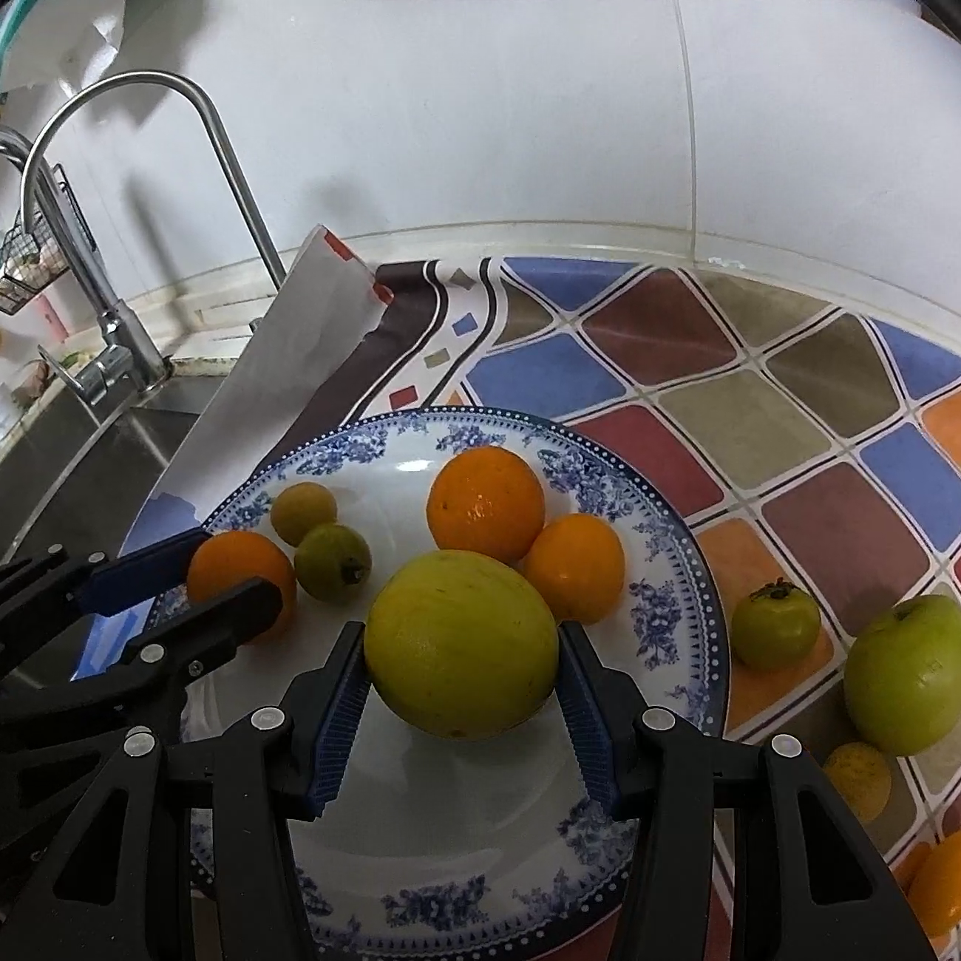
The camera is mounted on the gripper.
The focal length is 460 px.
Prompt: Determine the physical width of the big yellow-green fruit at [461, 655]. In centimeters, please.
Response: about 4.7 cm

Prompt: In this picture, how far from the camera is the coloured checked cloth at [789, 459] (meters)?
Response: about 0.167 m

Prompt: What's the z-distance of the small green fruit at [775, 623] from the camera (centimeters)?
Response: about 10.7 cm

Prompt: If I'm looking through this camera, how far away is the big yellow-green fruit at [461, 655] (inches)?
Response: about 3.8 in

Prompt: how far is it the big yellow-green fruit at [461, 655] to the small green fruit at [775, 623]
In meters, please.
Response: about 0.092 m

